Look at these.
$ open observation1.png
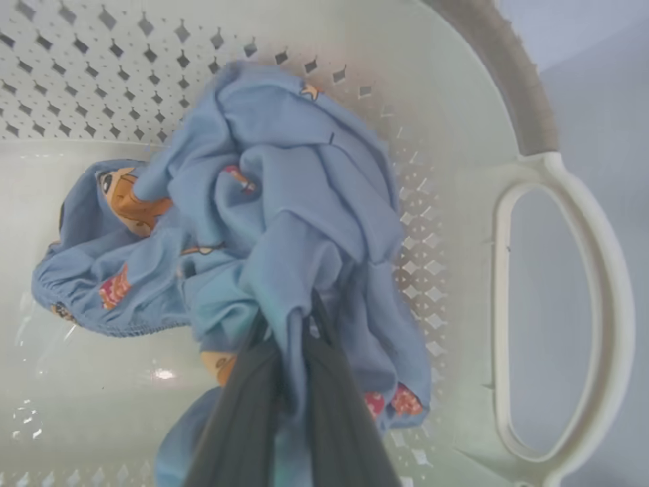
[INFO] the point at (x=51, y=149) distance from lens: 156 mm.
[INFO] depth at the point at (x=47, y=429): 169 mm.
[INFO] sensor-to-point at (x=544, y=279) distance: 319 mm.
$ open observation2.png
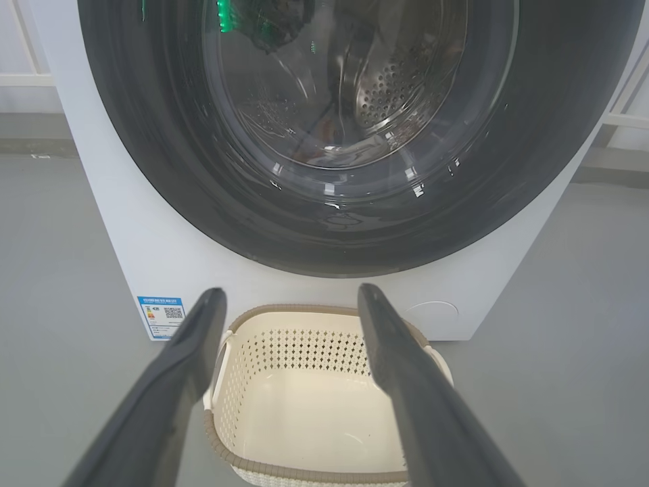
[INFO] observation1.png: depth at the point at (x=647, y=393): 361 mm.
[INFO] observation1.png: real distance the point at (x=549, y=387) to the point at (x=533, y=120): 315 mm.
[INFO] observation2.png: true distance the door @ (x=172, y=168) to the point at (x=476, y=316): 512 mm.
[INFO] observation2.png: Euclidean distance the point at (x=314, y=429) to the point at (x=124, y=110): 474 mm.
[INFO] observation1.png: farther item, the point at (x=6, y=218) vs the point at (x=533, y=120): The point at (x=6, y=218).
